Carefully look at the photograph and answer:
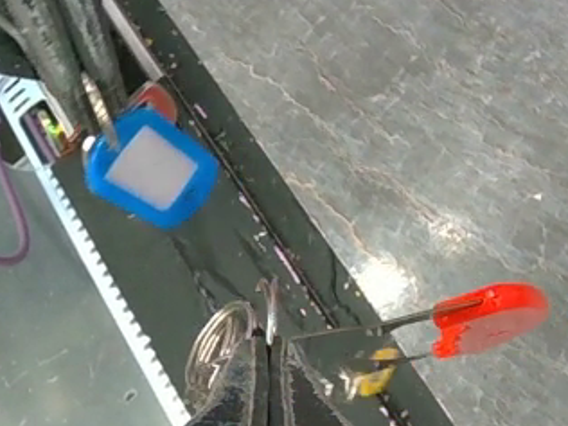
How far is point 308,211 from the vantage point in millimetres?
532

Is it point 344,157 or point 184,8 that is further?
point 184,8

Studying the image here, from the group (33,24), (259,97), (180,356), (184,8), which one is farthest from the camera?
(184,8)

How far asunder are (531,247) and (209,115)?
25.5 centimetres

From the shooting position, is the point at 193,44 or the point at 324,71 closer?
the point at 324,71

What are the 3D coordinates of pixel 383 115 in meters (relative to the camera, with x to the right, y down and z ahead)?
(0.068, -0.065, 0.533)

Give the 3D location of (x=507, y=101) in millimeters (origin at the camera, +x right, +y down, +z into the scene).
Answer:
(145, -71, 506)

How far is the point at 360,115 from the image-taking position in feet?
1.767

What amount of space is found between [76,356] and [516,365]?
0.308m

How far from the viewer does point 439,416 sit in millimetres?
468

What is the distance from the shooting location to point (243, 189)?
22.07 inches

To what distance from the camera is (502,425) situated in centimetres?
45.3

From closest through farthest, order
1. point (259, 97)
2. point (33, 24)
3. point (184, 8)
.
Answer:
point (33, 24) → point (259, 97) → point (184, 8)

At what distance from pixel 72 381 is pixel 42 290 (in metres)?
0.077

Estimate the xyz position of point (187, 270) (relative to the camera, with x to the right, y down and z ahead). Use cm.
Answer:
(-6.8, 4.1, 54.7)

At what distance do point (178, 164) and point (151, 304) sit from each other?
39.8 cm

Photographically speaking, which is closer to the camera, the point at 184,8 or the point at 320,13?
the point at 320,13

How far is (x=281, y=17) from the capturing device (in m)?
0.582

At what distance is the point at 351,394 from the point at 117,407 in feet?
0.555

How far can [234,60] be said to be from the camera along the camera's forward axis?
1.921 ft

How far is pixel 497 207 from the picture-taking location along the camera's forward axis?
1.607 feet

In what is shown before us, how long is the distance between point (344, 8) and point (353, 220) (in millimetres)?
158

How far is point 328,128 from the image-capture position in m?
0.544
